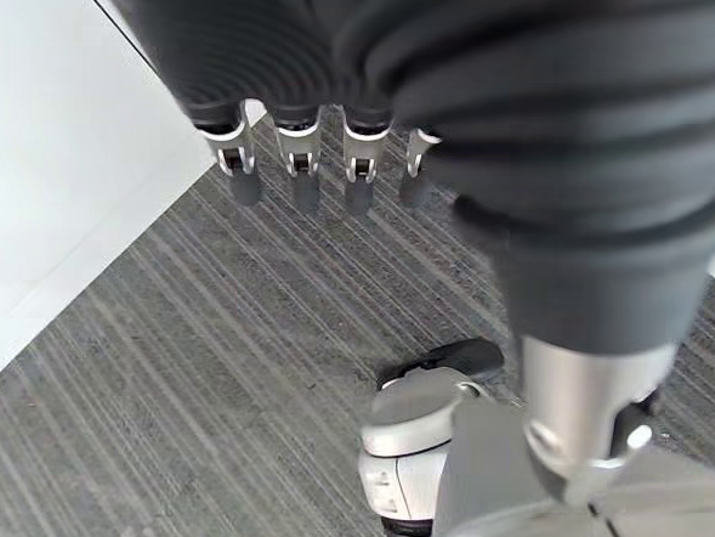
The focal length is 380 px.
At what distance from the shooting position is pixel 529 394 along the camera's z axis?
95mm

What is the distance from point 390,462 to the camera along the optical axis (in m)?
0.27

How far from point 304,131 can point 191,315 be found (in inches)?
22.85

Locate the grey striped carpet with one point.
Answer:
[186, 407]

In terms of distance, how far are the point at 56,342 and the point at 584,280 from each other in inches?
33.25

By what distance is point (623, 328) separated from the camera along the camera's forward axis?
0.07m

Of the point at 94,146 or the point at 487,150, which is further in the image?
the point at 94,146

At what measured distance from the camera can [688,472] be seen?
0.432 ft

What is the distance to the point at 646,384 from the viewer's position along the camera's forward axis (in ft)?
0.25

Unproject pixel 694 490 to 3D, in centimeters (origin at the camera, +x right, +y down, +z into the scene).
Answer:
(11.5, 7.6, 12.5)

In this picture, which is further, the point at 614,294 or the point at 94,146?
the point at 94,146

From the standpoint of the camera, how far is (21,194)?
1.727ft

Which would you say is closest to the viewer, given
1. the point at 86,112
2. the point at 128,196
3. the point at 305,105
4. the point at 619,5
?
the point at 619,5

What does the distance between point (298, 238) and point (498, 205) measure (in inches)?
23.78

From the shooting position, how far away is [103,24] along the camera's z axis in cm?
45.1

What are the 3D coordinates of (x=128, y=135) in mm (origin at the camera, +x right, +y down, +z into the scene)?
(-334, -193, 568)

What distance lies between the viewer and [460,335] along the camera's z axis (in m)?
0.58

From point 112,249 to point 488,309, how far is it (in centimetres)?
66.1
